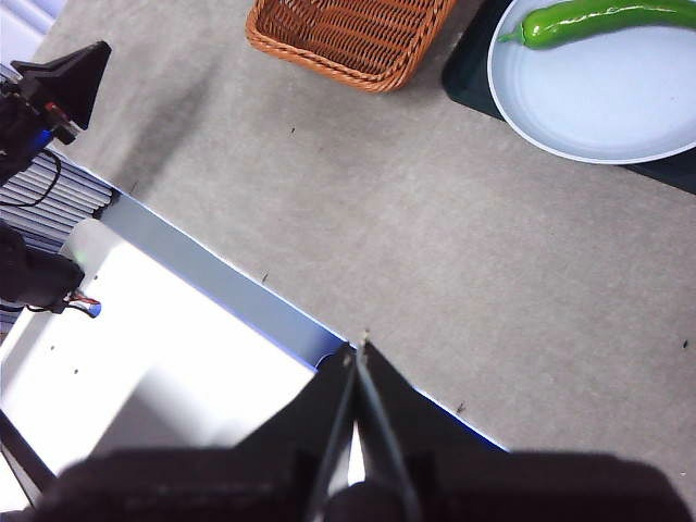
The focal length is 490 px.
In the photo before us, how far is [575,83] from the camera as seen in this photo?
1.335 ft

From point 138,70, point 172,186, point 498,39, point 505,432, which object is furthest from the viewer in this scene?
point 138,70

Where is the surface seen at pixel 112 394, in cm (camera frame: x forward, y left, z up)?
(50.8, 25.2, -13.9)

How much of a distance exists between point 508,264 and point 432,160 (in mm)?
119

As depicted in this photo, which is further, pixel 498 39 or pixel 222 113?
pixel 222 113

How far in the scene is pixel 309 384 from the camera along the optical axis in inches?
4.02

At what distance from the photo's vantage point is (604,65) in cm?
40.2

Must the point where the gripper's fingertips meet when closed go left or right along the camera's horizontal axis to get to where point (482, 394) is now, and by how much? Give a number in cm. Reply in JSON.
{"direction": "right", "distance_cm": 9.5}

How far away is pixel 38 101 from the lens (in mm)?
439

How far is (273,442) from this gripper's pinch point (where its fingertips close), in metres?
0.045

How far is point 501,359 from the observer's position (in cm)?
37.8

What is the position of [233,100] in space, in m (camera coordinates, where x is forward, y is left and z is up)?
(0.552, 0.139, 0.179)

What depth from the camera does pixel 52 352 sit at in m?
0.555

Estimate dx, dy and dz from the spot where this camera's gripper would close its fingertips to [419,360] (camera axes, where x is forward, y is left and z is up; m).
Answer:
(0.278, -0.050, -0.053)

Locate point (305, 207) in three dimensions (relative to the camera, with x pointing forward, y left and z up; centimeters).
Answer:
(48.1, 5.1, 5.2)

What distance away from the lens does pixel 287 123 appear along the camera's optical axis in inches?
20.30

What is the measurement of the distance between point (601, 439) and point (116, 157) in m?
0.584

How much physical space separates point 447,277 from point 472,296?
2.6 centimetres

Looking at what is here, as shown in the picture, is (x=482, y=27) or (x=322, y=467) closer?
(x=322, y=467)

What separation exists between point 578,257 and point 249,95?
1.246 ft

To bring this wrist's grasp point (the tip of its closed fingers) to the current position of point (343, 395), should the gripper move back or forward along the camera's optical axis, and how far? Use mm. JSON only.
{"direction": "back", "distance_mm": 25}

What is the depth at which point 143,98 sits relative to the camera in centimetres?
61.0

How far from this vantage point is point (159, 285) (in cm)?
53.3

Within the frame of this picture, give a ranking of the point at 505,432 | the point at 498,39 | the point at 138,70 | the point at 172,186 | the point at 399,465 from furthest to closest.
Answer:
the point at 138,70
the point at 172,186
the point at 498,39
the point at 505,432
the point at 399,465

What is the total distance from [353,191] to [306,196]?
2.00 inches

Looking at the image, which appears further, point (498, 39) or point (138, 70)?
point (138, 70)

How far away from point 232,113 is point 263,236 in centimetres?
15.8
